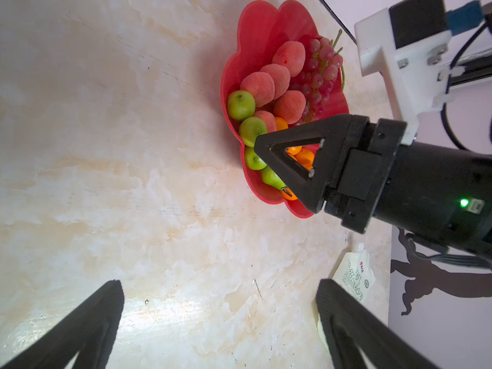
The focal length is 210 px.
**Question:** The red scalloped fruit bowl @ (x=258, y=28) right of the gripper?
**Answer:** yes

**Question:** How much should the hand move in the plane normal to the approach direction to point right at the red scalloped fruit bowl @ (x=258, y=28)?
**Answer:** It's 5.1cm to the right and 12.4cm up in the gripper's frame.

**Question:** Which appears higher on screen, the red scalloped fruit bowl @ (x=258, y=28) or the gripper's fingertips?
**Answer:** The red scalloped fruit bowl @ (x=258, y=28) is higher in the 2D image.

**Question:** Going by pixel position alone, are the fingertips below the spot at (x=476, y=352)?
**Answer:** No.

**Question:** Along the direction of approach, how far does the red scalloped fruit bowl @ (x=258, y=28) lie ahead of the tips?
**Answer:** Around 22.6cm to go.

